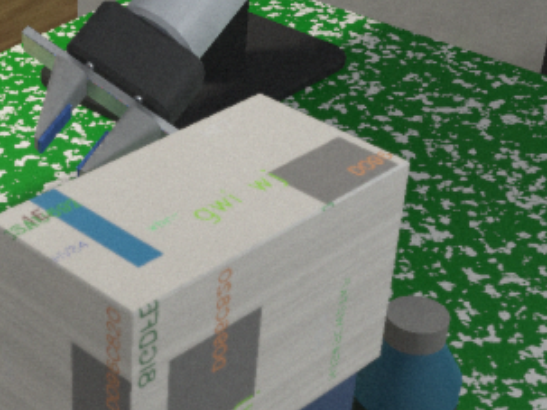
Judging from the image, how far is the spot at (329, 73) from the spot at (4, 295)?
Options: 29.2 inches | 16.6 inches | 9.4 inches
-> 29.2 inches
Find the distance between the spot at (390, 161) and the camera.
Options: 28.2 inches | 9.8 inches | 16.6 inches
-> 16.6 inches
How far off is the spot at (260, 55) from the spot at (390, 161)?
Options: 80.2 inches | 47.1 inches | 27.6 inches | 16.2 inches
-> 27.6 inches
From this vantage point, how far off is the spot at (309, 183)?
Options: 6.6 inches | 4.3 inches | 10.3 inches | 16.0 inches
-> 16.0 inches
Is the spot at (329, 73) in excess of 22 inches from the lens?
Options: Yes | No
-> Yes
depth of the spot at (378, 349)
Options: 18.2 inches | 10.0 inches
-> 18.2 inches
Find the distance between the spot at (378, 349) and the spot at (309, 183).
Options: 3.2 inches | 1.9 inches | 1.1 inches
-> 3.2 inches
